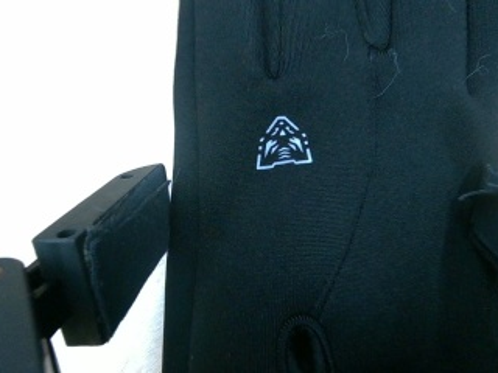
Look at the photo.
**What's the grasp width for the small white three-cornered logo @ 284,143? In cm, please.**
1.3 centimeters.

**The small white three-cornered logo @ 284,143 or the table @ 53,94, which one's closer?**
The small white three-cornered logo.

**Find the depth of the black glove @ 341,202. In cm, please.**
9.2 centimeters.

